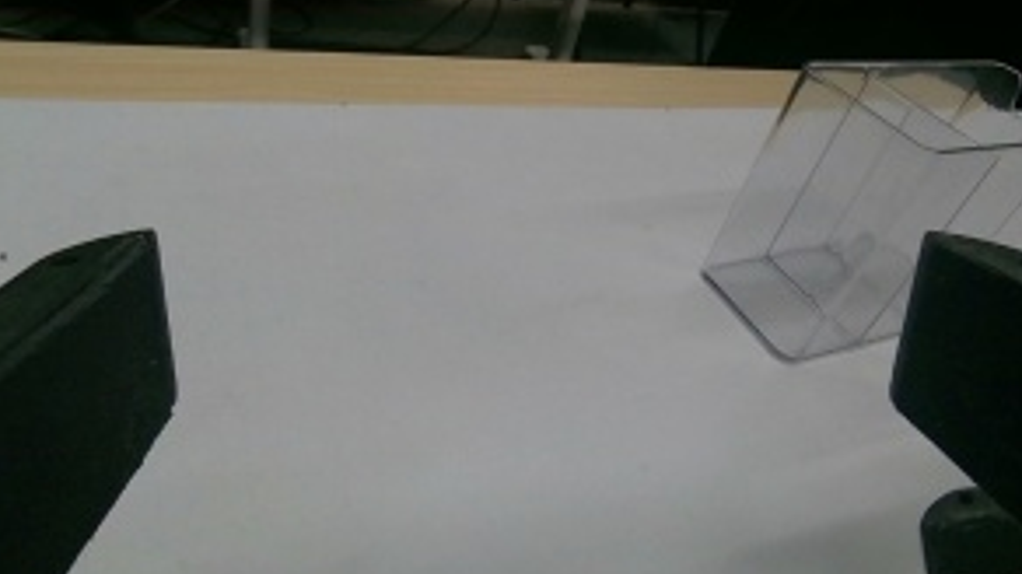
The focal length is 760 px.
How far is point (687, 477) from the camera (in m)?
0.249
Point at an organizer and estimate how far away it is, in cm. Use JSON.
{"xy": [862, 208], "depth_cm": 26.5}
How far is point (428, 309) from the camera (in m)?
0.283
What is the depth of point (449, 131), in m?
0.388
